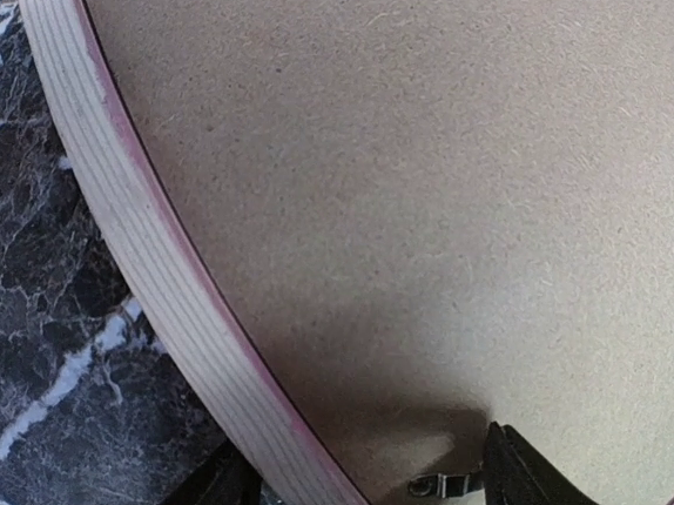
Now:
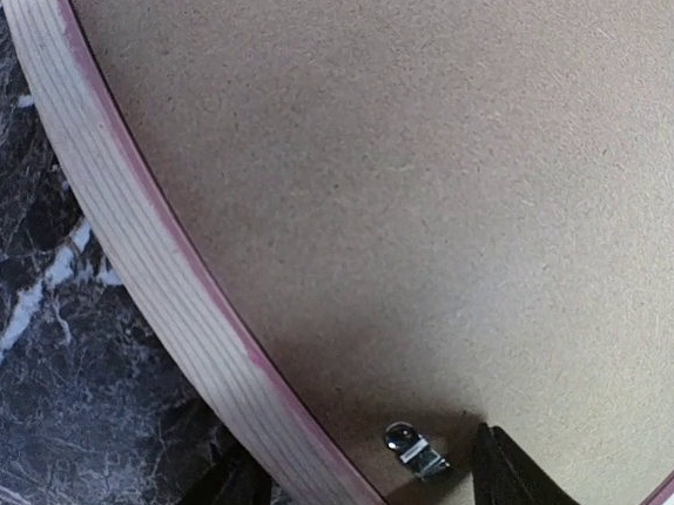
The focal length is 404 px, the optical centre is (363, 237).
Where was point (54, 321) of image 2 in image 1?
[105, 384]
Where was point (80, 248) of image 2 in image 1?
[133, 317]
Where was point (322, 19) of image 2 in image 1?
[379, 105]
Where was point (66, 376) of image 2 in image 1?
[116, 434]
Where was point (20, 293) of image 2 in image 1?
[67, 355]
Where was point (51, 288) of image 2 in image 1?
[101, 353]
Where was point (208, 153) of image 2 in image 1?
[269, 238]
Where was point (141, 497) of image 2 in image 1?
out of view
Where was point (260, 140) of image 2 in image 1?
[320, 227]
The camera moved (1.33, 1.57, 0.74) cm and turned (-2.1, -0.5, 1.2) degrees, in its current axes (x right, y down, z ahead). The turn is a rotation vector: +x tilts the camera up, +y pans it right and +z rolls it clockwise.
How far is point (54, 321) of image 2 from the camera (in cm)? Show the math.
Same point in image 1: (105, 384)
Lens distortion: too large to triangulate
Estimated depth ≈ 8.3 cm
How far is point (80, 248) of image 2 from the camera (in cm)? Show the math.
Same point in image 1: (133, 317)
Lens distortion: too large to triangulate
Estimated depth ≈ 8.4 cm
